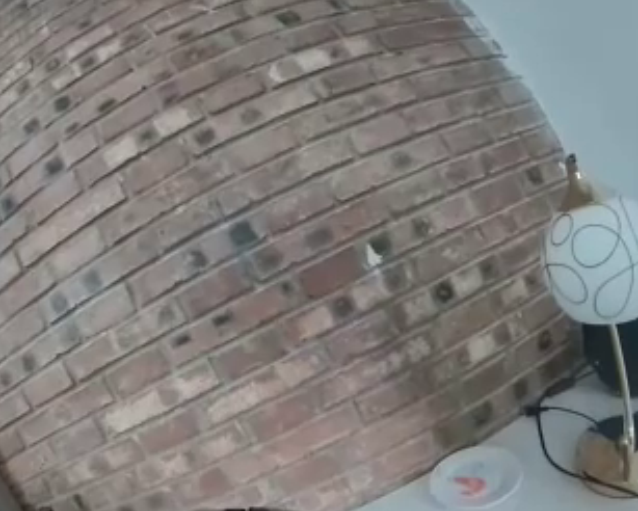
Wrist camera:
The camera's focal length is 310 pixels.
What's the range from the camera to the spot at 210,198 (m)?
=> 0.502 m.
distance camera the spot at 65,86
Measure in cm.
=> 49.9 cm.
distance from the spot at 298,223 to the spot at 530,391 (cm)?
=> 55.0 cm.
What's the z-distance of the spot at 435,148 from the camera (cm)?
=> 59.3 cm.
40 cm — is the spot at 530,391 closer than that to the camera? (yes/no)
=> No.
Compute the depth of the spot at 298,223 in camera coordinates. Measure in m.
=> 0.520 m.
